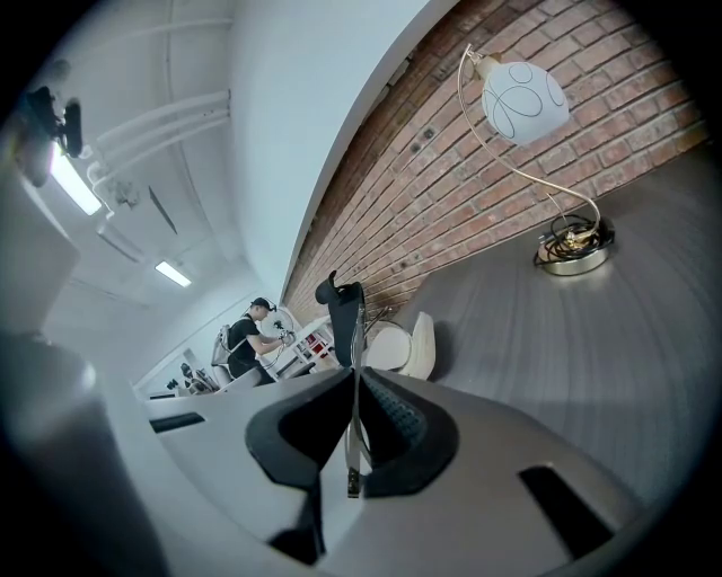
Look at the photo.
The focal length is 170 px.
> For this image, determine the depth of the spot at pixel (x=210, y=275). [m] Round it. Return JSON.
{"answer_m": 3.7}
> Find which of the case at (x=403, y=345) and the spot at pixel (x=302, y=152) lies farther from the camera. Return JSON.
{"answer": "spot at pixel (x=302, y=152)"}
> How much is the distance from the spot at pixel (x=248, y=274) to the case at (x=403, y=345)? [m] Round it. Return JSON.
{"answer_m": 5.0}
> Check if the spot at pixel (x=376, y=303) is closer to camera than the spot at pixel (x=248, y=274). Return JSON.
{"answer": true}
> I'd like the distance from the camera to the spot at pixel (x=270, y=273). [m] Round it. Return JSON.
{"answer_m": 2.8}
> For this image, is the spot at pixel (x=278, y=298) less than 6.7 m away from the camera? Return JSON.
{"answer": true}
